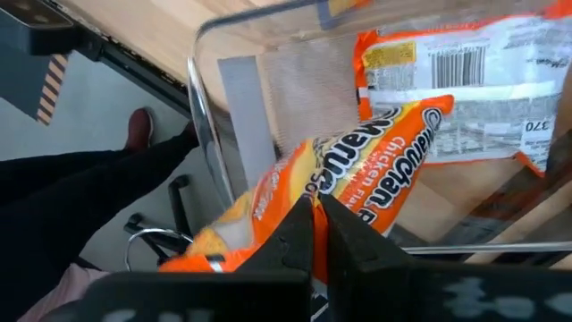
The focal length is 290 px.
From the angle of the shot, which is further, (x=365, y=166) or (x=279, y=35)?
(x=279, y=35)

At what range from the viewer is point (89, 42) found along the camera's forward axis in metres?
0.270

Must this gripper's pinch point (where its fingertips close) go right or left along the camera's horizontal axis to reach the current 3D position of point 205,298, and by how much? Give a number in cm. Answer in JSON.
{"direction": "left", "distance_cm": 2.0}

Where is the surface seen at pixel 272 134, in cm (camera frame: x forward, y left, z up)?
(26.2, 1.2, 2.5)

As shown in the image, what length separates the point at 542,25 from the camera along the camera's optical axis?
17.4 centimetres

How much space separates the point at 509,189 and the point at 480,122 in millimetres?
95

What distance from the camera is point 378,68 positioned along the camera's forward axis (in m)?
0.215

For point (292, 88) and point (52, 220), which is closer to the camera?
point (292, 88)

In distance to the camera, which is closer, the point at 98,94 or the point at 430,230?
the point at 430,230

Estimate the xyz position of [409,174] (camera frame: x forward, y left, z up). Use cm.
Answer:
(12.6, -5.4, -0.6)

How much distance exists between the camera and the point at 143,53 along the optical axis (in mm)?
275

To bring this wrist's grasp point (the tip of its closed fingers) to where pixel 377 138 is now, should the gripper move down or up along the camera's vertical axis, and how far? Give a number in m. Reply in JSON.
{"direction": "up", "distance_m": 0.029}

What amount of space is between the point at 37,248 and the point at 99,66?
2.943ft

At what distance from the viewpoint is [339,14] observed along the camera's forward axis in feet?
0.739

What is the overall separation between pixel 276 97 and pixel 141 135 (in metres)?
1.091

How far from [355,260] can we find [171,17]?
0.887ft

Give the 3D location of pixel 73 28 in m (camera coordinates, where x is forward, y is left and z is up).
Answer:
(0.257, 0.189, 0.120)

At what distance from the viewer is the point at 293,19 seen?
23.2 centimetres

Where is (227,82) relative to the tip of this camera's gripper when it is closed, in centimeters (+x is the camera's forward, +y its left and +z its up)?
(8.8, 5.0, 7.2)

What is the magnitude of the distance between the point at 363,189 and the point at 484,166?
192 millimetres

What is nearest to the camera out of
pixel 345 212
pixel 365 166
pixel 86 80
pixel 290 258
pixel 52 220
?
pixel 290 258

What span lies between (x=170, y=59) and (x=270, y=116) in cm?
11.1

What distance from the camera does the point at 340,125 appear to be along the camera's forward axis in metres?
0.256

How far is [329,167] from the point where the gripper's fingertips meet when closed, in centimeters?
2.2

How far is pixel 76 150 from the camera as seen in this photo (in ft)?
4.463

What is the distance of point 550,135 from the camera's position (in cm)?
19.0

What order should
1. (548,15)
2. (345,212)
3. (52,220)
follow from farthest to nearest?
1. (52,220)
2. (548,15)
3. (345,212)
